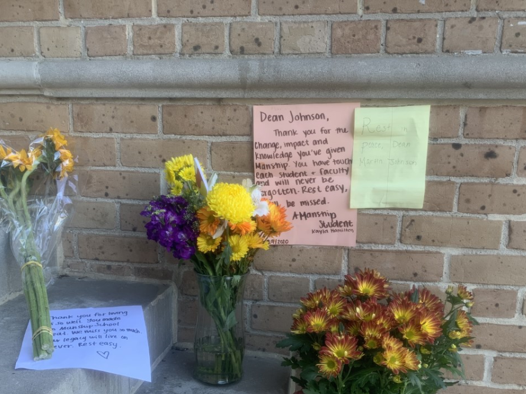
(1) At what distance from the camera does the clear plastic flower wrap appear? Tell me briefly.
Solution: Estimated at 1.45 m.
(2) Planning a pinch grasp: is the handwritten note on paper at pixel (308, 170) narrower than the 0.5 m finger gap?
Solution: Yes.
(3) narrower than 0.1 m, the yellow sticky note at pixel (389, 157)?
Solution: No.
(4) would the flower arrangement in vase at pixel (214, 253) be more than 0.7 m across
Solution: No.
